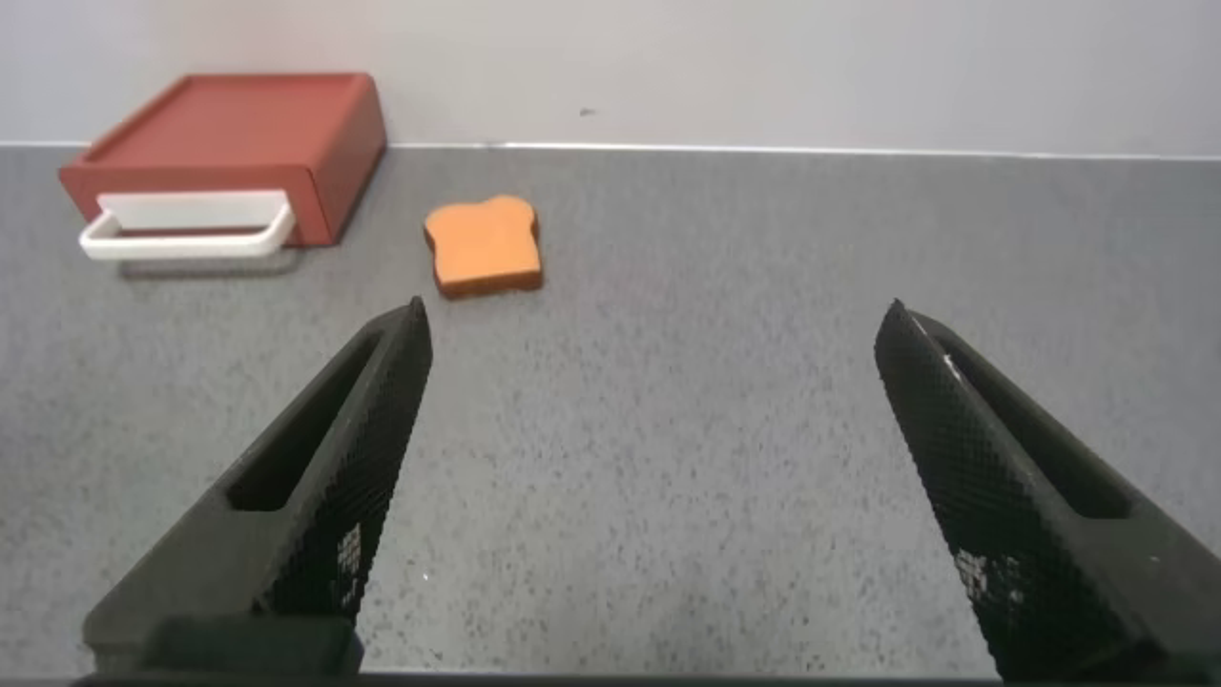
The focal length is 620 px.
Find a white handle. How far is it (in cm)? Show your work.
Pixel: (210, 208)
Opposite edges: (86, 227), (292, 223)
Span in the image = √((292 − 86)² + (227 − 223)²) = 206 px
Real span ≈ 15.7 cm
Depth = focal length × real span ÷ span in the image = 620 × 15.7 ÷ 206 = 47.3 cm
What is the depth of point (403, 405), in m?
0.11
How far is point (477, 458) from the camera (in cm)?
37.6
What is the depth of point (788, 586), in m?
0.32
